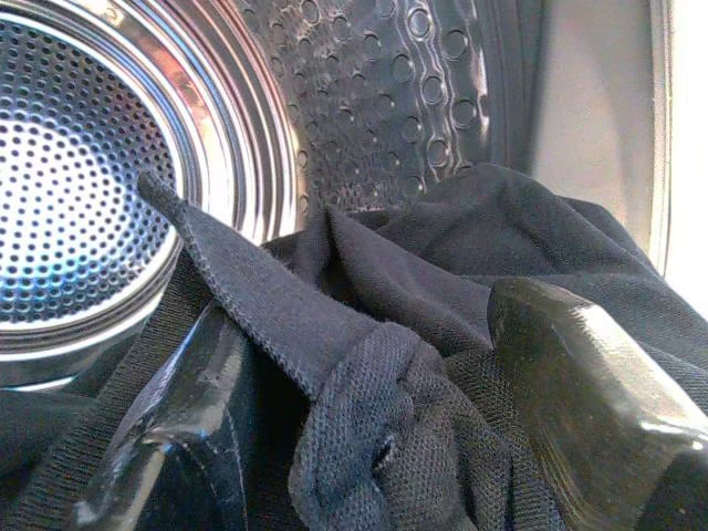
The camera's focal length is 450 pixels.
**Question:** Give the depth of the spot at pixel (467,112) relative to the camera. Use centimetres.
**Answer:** Looks like 35.9 cm.

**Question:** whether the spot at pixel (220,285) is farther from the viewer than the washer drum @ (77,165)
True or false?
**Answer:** False

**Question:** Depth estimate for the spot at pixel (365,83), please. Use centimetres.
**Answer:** Close to 44.3 cm.

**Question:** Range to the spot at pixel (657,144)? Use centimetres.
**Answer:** That's 20.2 cm.

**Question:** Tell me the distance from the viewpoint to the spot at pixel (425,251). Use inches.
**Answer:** Its depth is about 6.1 in.

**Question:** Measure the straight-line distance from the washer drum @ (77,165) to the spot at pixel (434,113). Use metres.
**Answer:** The distance is about 0.424 m.

